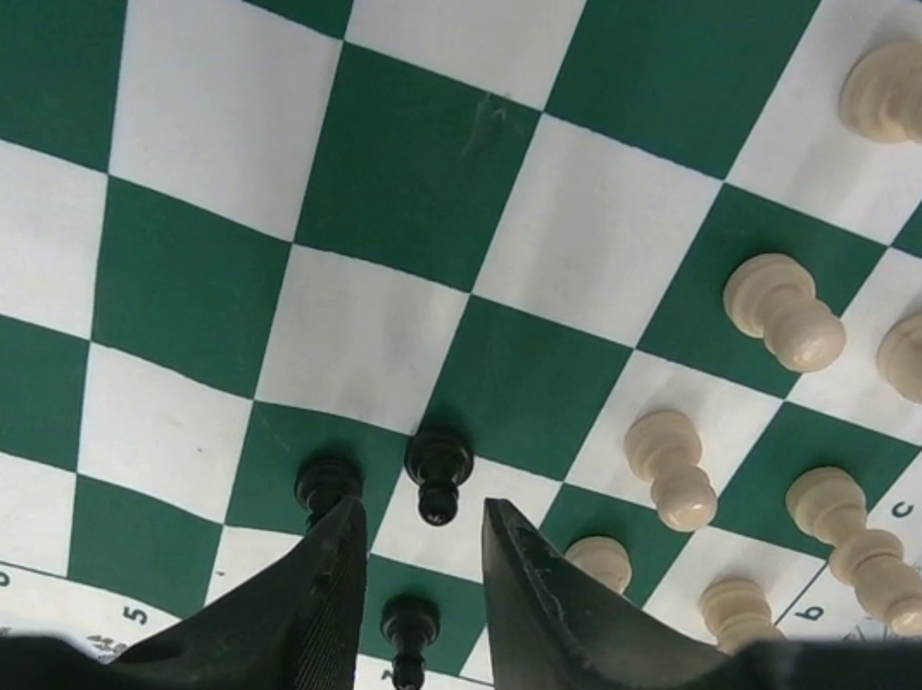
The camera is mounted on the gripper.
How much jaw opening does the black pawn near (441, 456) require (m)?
Approximately 0.014 m.
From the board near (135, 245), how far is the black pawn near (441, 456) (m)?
Approximately 0.077 m.
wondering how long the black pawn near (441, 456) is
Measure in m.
Approximately 0.020 m.
